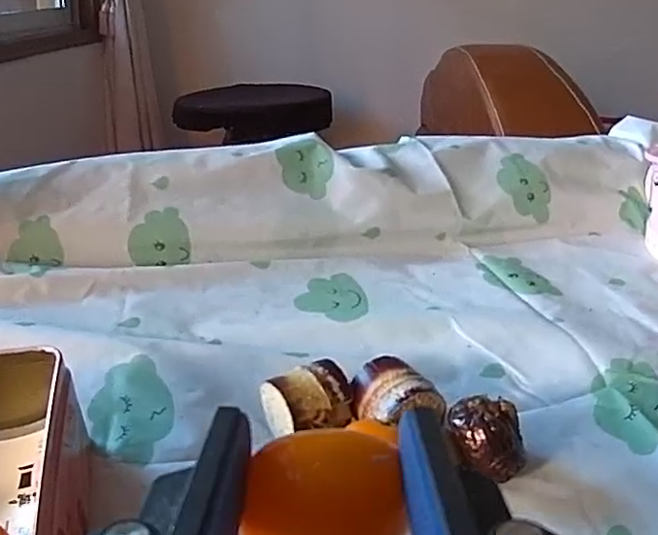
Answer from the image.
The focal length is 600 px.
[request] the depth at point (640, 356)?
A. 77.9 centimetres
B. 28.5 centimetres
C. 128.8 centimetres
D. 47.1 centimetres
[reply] B. 28.5 centimetres
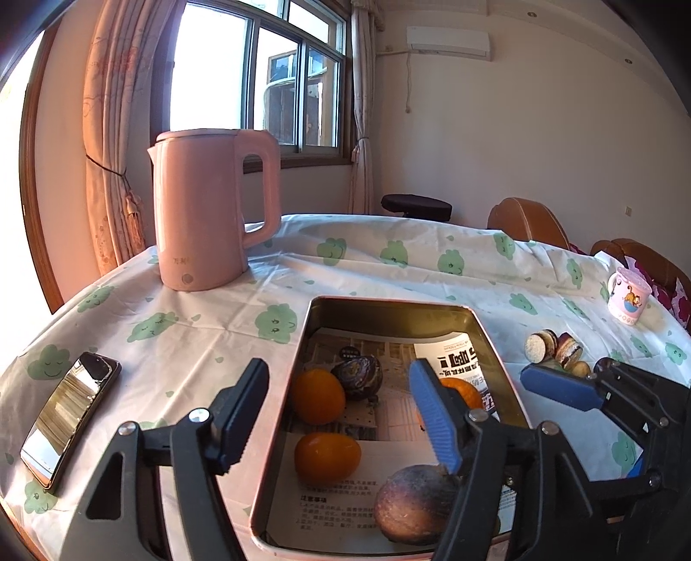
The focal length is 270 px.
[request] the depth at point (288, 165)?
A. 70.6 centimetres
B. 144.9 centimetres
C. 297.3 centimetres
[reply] B. 144.9 centimetres
